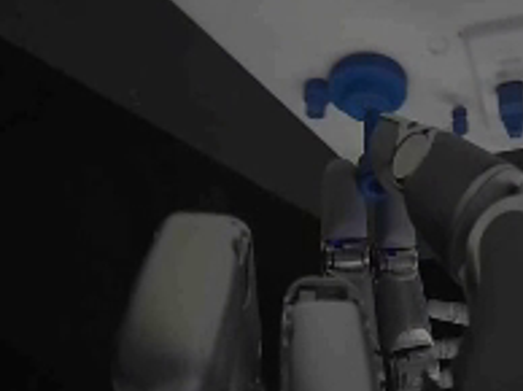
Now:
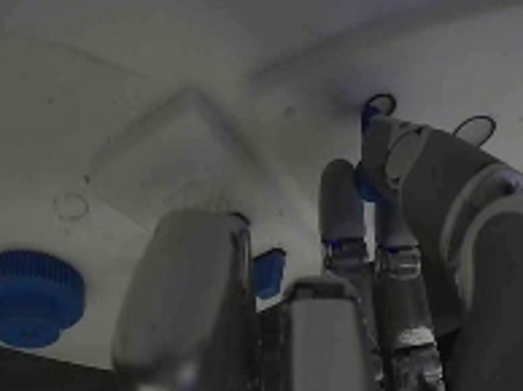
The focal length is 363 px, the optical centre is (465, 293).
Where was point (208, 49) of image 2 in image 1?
out of view
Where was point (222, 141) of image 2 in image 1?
out of view
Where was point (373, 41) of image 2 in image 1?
out of view
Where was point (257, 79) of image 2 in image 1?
out of view
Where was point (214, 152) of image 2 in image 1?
out of view
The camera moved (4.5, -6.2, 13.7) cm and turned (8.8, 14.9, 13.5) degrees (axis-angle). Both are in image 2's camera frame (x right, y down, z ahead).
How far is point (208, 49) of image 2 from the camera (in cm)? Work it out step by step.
Match in image 1: out of view, so can't triangulate
Depth by eye ≈ 8.0 cm
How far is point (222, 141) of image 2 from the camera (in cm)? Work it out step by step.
Match in image 1: out of view, so can't triangulate
Depth by eye ≈ 10.6 cm
